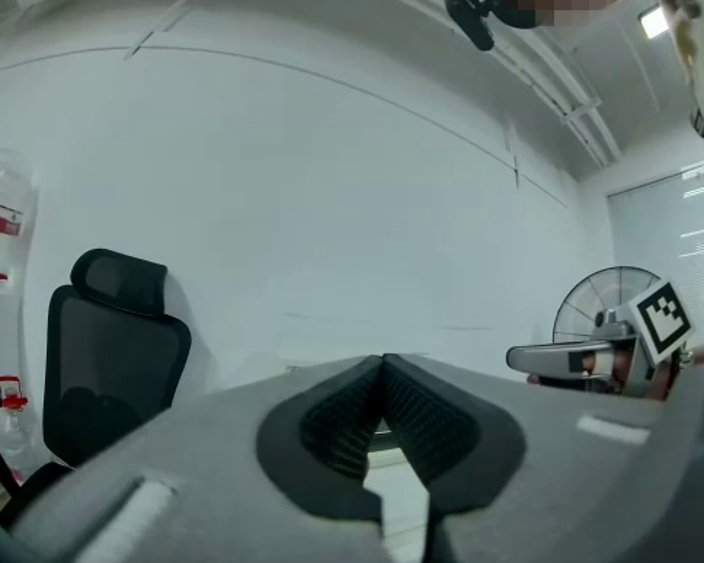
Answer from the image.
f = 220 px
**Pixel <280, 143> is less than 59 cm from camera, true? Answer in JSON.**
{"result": false}

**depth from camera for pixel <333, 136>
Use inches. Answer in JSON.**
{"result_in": 32.1}

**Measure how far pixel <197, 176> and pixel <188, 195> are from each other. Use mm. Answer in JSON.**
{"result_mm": 78}

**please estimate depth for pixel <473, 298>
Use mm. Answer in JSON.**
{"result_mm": 984}

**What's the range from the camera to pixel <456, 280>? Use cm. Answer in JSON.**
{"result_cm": 95.7}

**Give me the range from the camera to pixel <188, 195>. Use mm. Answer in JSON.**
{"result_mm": 669}

